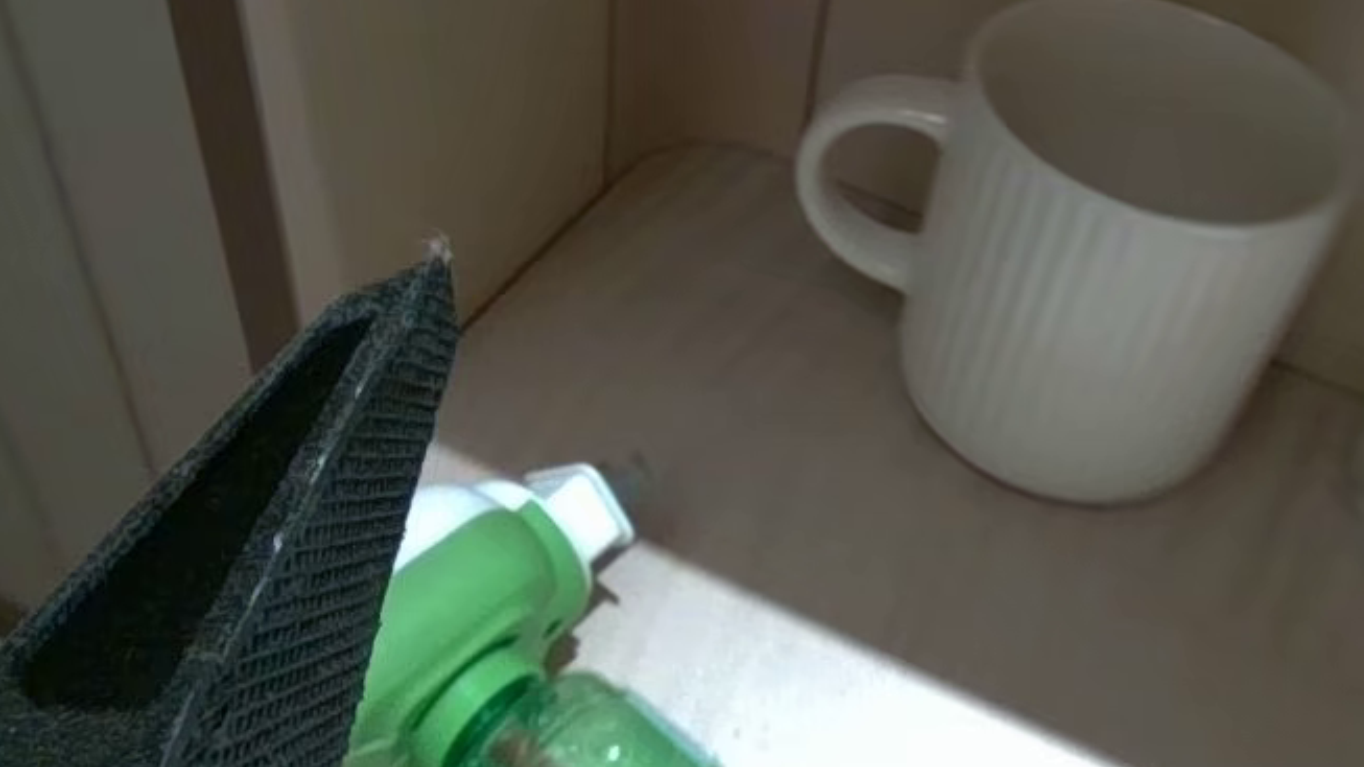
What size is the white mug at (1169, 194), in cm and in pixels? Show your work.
Physical size ≈ 11.9 cm
Edge pixels: (901, 350), (1337, 98)
Size in pixels = sqrt((1337 - 901)^2 + (350 - 98)^2) = 504 px
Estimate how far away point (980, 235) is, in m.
0.304
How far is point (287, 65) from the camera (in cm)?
24.7
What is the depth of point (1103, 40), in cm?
33.2
